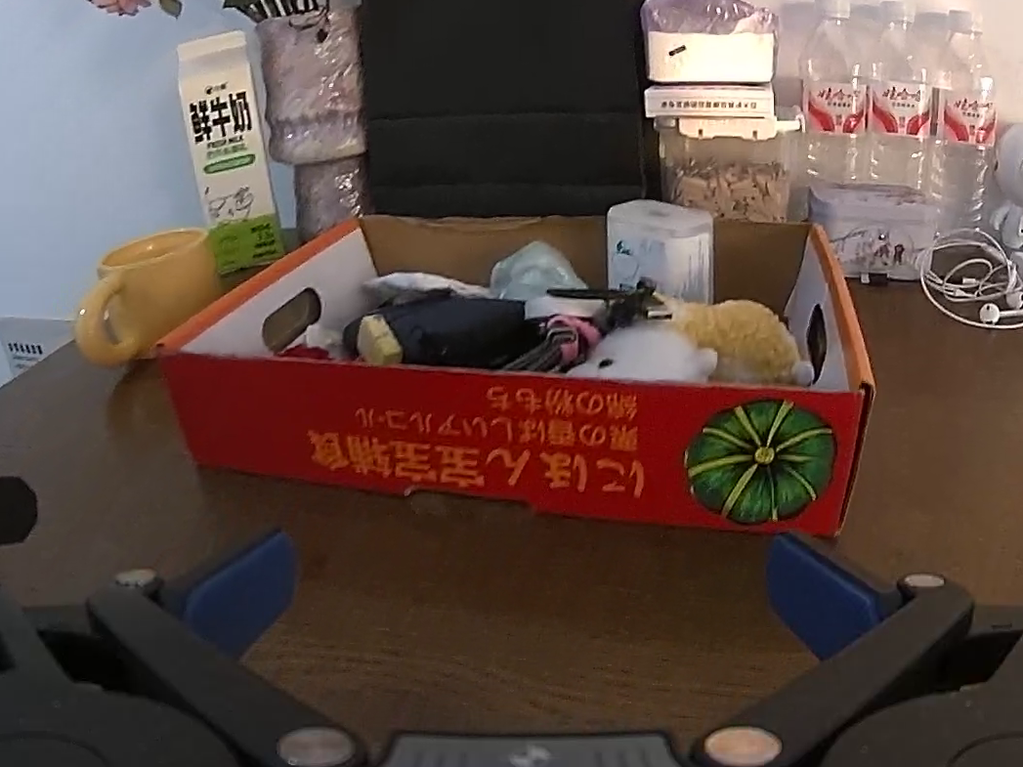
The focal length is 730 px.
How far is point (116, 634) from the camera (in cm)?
6.9
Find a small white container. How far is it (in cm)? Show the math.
Location: (657, 242)
Opposite edges: (608, 251), (712, 251)
Apparent span = 712 − 608 = 104 px
Real span ≈ 6.5 cm
Distance from the camera = focal length × real span ÷ apparent span = 730 × 6.5 ÷ 104 = 45.6 cm
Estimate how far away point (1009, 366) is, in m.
0.40
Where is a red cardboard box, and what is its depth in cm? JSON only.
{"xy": [760, 458], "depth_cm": 27.4}
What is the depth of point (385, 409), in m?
0.31
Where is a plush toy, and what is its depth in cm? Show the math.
Location: (640, 352)
Opposite edges: (592, 349), (715, 352)
Apparent span = √((715 − 592)² + (352 − 349)²) = 123 px
Real span ≈ 5.5 cm
Distance from the camera = focal length × real span ÷ apparent span = 730 × 5.5 ÷ 123 = 32.6 cm
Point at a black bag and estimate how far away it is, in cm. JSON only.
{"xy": [499, 8], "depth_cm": 56.7}
